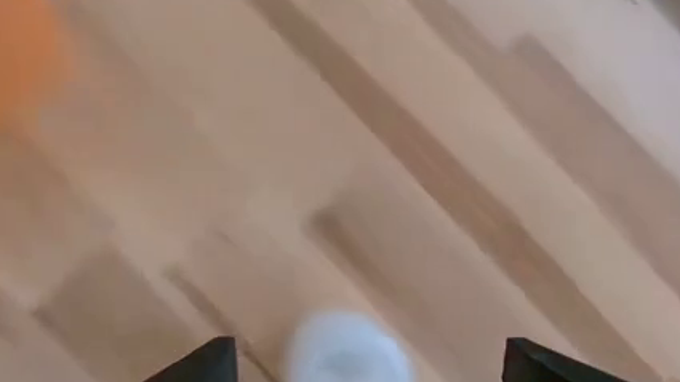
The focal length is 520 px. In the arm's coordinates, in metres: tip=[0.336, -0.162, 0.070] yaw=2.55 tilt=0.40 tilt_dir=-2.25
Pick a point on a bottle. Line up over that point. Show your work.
Bottle: pixel (351, 378)
Where the gripper would land: (366, 347)
Error right in the picture: about -0.004 m
Error up in the picture: about -0.007 m
Picture right, in the arm's axes = (cos(yaw), sin(yaw)) = (cos(2.55), sin(2.55)) = (-0.830, 0.558)
Picture up, in the arm's axes = (-sin(yaw), cos(yaw)) = (-0.558, -0.830)
Move = error right * picture right + error up * picture up = -0.004 * (-0.830, 0.558) + (-0.007) * (-0.558, -0.830) = (0.007, 0.004) m
New position = tip + move = (0.336, -0.162) + (0.007, 0.004) = (0.343, -0.158) m
Length of the move = sqrt(0.007^2 + 0.004^2) = 0.008 m
Lined up already (within 0.02 m)? 0.008 < 0.02, so yes
